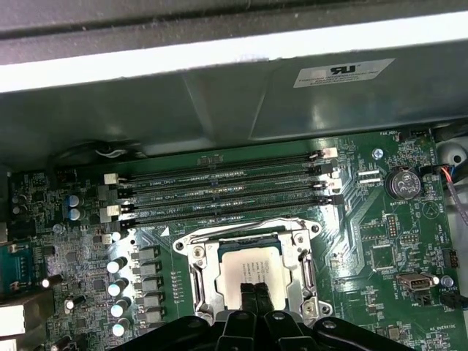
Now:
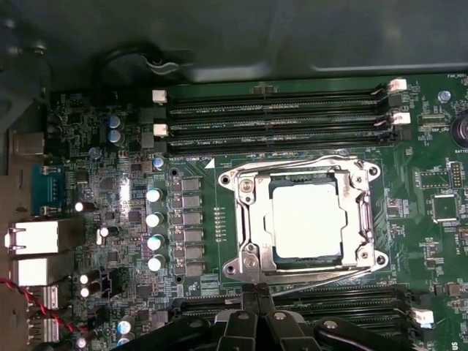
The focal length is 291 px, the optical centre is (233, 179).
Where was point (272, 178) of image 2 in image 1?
[221, 243]
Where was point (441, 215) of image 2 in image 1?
[379, 264]
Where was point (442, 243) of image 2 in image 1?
[381, 290]
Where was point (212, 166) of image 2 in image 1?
[167, 233]
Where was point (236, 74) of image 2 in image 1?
[183, 147]
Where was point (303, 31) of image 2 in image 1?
[230, 125]
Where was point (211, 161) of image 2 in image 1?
[166, 229]
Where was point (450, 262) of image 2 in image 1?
[390, 307]
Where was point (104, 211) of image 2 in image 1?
[71, 282]
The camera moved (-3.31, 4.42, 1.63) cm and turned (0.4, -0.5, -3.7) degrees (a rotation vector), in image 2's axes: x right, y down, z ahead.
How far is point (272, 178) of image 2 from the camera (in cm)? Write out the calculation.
Match in image 1: (221, 243)
Lens distortion: small
Without the rotation = (221, 243) rotated by (-0.4, 0.5, 3.7) degrees = (219, 244)
Parallax in y = 244 - 178 = 66 px
Pixels from centre = 244 - 179 = 65 px
Depth = (focal length · move down - pixels from centre · move ahead) / parallax = (291 · 4.42 - 65 · 1.63) / 66 = (1286.22 - 105.95) / 66 = 1180.27 / 66 = 17.9 cm
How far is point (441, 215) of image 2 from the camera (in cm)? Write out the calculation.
Match in image 1: (379, 264)
Lens distortion: small
Without the rotation = (379, 264) rotated by (-0.4, 0.5, 3.7) degrees = (377, 276)
Parallax in x = 377 - 441 = -64 px
Pixels from centre = 377 - 233 = 144 px
Depth = (focal length · move right - pixels from centre · move ahead) / parallax = (291 · (-3.31) - 144 · 1.63) / (-64) = (-963.21 - 234.72) / (-64) = -1197.93 / (-64) = 18.7 cm
